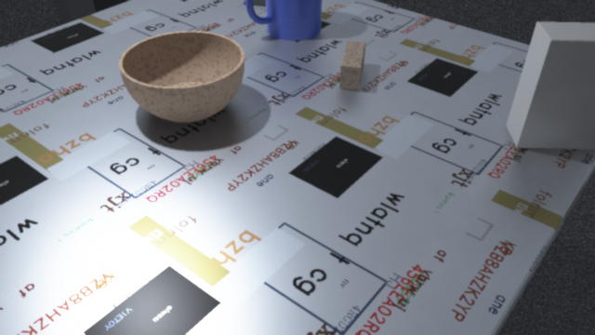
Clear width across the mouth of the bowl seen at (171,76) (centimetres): 12.7
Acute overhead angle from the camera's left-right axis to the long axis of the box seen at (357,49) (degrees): 80
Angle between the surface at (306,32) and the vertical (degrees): 0
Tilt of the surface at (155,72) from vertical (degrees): 31
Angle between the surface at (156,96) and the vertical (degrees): 4
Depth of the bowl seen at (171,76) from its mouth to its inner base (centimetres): 5.4
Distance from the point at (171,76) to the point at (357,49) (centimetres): 22.9
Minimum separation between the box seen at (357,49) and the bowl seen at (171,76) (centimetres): 11.5
